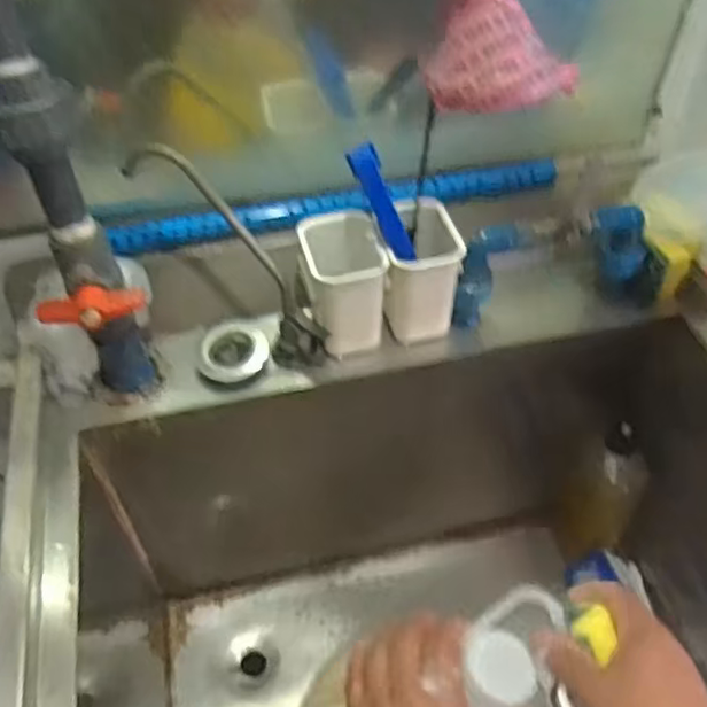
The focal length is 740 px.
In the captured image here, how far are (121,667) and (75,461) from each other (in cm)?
36.0

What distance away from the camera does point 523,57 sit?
0.322m

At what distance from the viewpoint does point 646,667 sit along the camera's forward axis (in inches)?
16.06

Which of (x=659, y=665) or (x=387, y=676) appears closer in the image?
(x=659, y=665)

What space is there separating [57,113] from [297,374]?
0.318 metres

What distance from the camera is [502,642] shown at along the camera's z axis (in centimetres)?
45.8

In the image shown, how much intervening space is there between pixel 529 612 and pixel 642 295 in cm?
39.4

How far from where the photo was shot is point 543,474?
105.2 centimetres

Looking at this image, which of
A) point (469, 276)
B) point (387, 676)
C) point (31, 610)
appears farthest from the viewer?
point (469, 276)

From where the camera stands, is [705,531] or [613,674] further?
[705,531]

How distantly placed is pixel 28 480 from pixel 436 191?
471mm

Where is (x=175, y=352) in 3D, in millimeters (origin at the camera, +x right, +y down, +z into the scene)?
(-178, -1, 741)

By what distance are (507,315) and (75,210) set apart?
516mm

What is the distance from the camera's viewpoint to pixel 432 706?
42.9 cm

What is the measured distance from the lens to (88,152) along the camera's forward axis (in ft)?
2.381

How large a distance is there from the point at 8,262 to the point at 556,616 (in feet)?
1.991

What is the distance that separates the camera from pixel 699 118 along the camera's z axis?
0.772 m

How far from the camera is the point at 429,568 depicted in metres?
0.980

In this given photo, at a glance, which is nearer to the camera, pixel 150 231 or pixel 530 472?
pixel 150 231

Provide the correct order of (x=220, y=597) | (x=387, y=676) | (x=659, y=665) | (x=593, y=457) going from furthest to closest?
(x=220, y=597) → (x=593, y=457) → (x=387, y=676) → (x=659, y=665)

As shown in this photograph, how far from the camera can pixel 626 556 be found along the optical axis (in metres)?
0.966

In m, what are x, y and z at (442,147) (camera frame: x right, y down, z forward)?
(0.103, -0.238, 0.857)

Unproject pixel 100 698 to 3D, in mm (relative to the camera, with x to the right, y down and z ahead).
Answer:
(-313, 426, 926)
